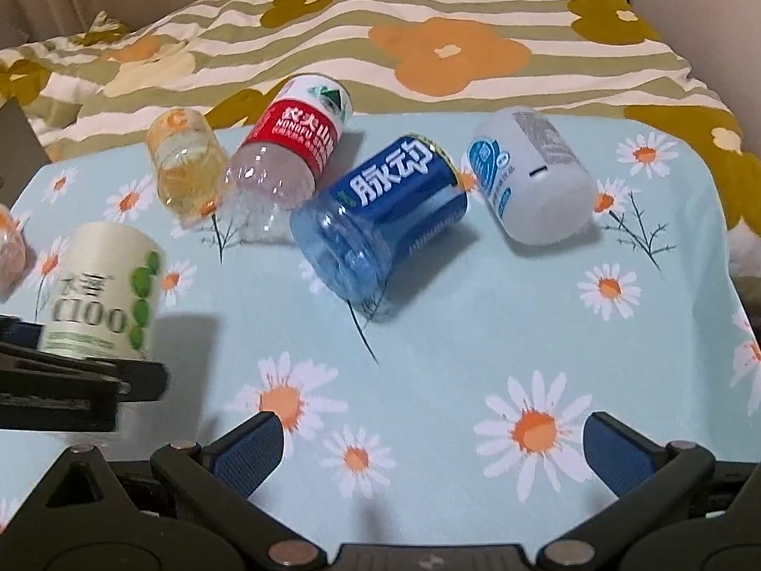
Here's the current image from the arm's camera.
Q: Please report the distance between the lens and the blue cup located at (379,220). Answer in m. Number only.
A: 0.234
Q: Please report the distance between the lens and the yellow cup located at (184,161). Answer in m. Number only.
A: 0.285
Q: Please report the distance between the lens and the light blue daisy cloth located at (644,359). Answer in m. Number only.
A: 0.240
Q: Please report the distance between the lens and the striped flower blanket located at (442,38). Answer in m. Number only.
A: 0.784
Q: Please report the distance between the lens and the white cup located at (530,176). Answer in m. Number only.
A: 0.243
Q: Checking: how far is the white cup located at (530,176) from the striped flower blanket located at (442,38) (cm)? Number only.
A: 69.2
